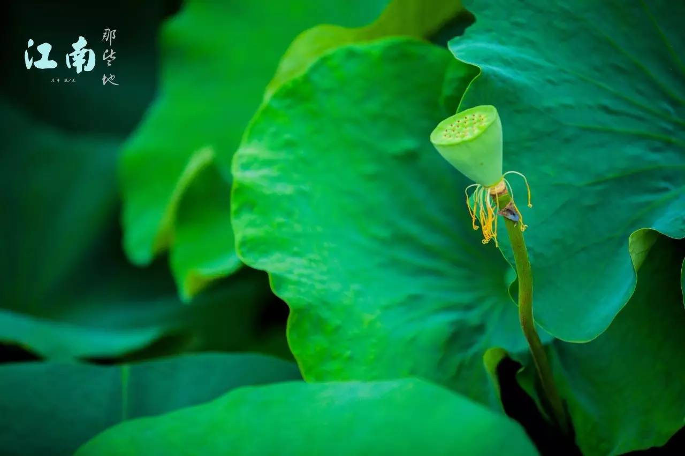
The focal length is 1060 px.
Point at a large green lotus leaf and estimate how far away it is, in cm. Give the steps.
Location: (372, 222)
Edges: (322, 58), (421, 375)
Span in pixels = sqrt((421 - 322)**2 + (375 - 58)**2) = 332 px
Actual span ~ 24.5 cm
Distance = focal length * actual span / span in pixels = 1060 * 24.5 / 332 = 78.2 cm
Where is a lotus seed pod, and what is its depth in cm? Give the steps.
Location: (472, 144)
Edges: (455, 114), (494, 183)
Span in pixels = sqrt((494 - 455)**2 + (183 - 114)**2) = 79 px
Actual span ~ 4.3 cm
Distance = focal length * actual span / span in pixels = 1060 * 4.3 / 79 = 57.7 cm
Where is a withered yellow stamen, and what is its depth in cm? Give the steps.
Location: (489, 209)
Edges: (477, 229), (514, 171)
Span in pixels = sqrt((514 - 477)**2 + (229 - 171)**2) = 69 px
Actual span ~ 4.1 cm
Distance = focal length * actual span / span in pixels = 1060 * 4.1 / 69 = 63.0 cm
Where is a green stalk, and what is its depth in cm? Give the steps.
Location: (529, 314)
Edges: (504, 194), (564, 433)
Span in pixels = sqrt((564 - 504)**2 + (433 - 194)**2) = 246 px
Actual span ~ 15.1 cm
Distance = focal length * actual span / span in pixels = 1060 * 15.1 / 246 = 65.1 cm
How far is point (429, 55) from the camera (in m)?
0.812
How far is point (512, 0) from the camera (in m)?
0.733
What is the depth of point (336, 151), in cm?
79.2
